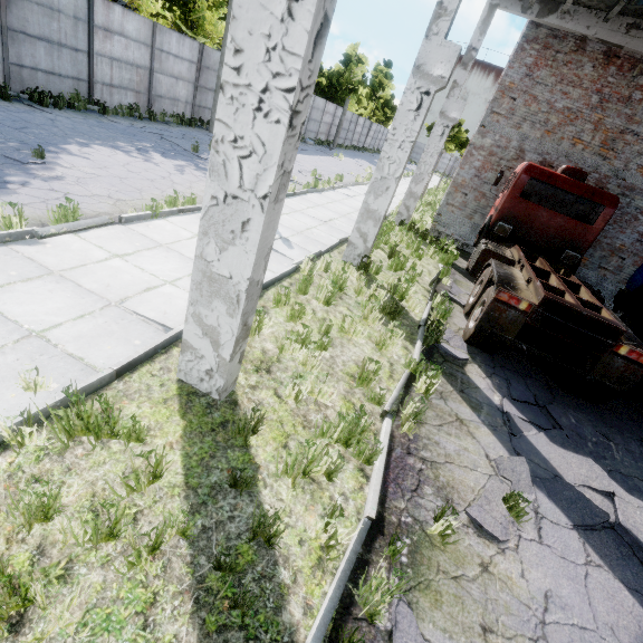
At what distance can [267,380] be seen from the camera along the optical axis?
15.0 feet

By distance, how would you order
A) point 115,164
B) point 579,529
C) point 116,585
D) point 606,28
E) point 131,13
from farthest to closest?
point 131,13 > point 606,28 > point 115,164 > point 579,529 > point 116,585

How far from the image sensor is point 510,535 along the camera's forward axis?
3657 millimetres

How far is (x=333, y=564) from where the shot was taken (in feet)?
9.65

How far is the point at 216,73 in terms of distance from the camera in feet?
65.5

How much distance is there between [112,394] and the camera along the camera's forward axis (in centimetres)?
368

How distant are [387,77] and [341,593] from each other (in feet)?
209

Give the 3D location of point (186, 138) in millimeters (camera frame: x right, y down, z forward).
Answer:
(-5846, -7955, 15844)

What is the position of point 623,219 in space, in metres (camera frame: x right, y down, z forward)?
(11.21, -3.78, 12.86)

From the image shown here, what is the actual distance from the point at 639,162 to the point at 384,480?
598 inches

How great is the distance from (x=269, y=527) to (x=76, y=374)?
8.22ft

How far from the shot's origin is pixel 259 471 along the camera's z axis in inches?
136

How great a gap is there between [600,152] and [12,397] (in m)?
17.0

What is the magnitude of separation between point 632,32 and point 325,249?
11.7 metres

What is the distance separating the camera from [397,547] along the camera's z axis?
3.09 metres

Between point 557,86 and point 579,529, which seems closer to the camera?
point 579,529

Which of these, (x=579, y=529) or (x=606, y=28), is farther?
(x=606, y=28)

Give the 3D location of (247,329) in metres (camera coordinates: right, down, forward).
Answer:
(-0.78, 0.09, 3.79)

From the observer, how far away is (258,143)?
2.77 metres

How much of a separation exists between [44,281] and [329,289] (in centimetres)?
428

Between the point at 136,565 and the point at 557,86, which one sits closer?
the point at 136,565

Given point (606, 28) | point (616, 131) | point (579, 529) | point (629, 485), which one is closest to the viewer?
point (579, 529)

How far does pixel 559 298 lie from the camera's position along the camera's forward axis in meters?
6.12
